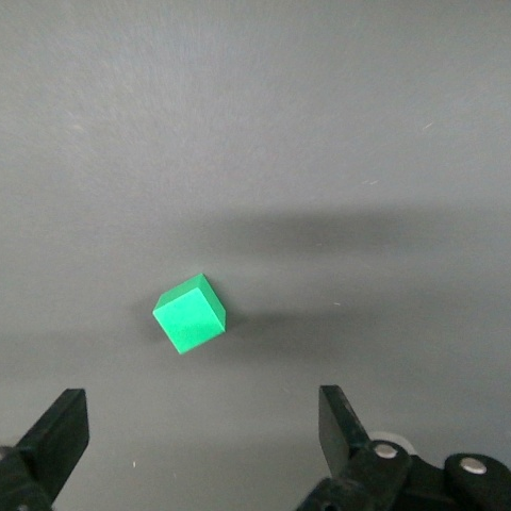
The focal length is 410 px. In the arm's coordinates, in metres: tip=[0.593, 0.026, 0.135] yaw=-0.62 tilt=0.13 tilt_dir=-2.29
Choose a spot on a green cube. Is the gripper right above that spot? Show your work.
Green cube: pixel (188, 311)
Where the gripper would land: (217, 321)
Gap right in the picture ≈ -0.017 m
Gap up in the picture ≈ 0.007 m
Picture right, in the arm's axes = (cos(yaw), sin(yaw)) = (cos(-0.62), sin(-0.62)) = (0.814, -0.581)
Picture up, in the arm's axes = (-sin(yaw), cos(yaw)) = (0.581, 0.814)
Move = gap right × picture right + gap up × picture up = -0.017 × (0.814, -0.581) + 0.007 × (0.581, 0.814) = (-0.010, 0.016) m
New position = tip + move = (0.593, 0.026) + (-0.010, 0.016) = (0.583, 0.042) m
Length of the move = √((-0.010)² + 0.016²) = 0.019 m
Lined up (within 0.02 m)? 0.019 < 0.02, so yes
